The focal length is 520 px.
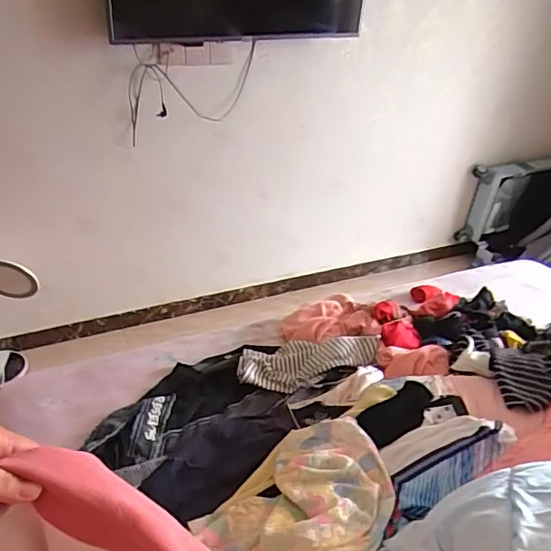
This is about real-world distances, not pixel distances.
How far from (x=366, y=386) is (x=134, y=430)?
1.615 ft

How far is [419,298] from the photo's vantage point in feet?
4.98

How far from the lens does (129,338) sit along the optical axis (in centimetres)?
204.0

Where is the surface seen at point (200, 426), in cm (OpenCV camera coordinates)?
(-16.0, 32.1, 108.6)

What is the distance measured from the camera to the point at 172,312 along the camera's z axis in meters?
2.13

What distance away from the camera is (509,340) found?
1.25 m

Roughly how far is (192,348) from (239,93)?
871mm

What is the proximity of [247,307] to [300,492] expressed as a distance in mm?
1377

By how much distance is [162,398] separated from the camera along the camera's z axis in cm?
114.3

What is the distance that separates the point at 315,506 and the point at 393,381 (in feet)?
1.16

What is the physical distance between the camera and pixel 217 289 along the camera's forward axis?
2.16 m

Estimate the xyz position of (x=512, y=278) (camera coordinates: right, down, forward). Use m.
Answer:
(0.736, 0.011, 1.655)

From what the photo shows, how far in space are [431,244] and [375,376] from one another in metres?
1.51

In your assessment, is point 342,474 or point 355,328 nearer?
point 342,474

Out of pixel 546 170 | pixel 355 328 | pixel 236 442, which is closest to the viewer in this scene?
pixel 236 442

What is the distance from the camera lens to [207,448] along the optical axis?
1.00 meters

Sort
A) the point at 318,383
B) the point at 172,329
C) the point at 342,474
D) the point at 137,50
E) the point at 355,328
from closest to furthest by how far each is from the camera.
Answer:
1. the point at 342,474
2. the point at 318,383
3. the point at 355,328
4. the point at 137,50
5. the point at 172,329

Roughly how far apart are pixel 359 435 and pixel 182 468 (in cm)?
34.7

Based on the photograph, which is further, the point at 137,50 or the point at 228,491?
the point at 137,50

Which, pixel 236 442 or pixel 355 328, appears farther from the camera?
pixel 355 328

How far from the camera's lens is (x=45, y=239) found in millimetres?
1679

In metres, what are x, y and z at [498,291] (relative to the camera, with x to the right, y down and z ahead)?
(0.682, 0.052, 1.624)

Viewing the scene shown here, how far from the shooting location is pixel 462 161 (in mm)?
2318
